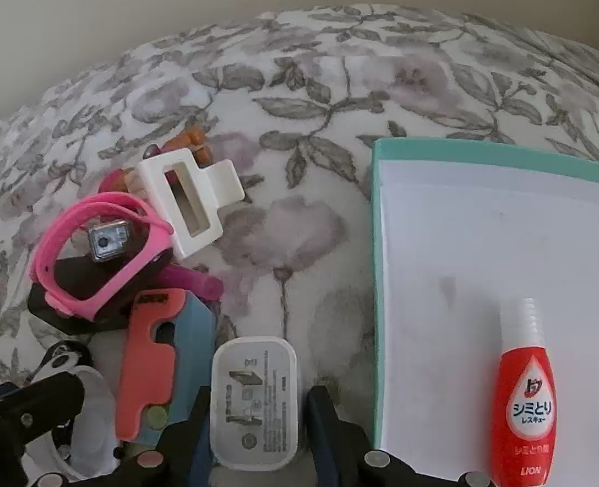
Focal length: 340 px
Figure out whether the surface at column 151, row 57 or the surface at column 505, row 479 is nearer the camera. Return JSON.
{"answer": "surface at column 505, row 479"}
Is the distance from the camera to the surface at column 273, row 32 greater than the distance to the surface at column 165, row 406? Return JSON.
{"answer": true}
Depth of the surface at column 306, row 255 from the viewer in mm? A rough figure will do. Return JSON.
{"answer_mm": 164}
Not the pixel distance, the real one: how far is the surface at column 165, row 406 from the surface at column 306, row 255 in mm? A rough figure will do. Return JSON.
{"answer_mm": 94}
What distance is the surface at column 267, row 452 from the camera at in mm? A rough figure will do. Return JSON.
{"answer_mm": 83}
Compute the depth of the surface at column 217, row 345 in camera coordinates. [mm] A rough figure will do. Return JSON.
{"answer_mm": 146}
What is the true 3D distance from the surface at column 151, row 57 to the surface at column 505, row 479 in mm? A rough figure will do. Return JSON.
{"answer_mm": 495}
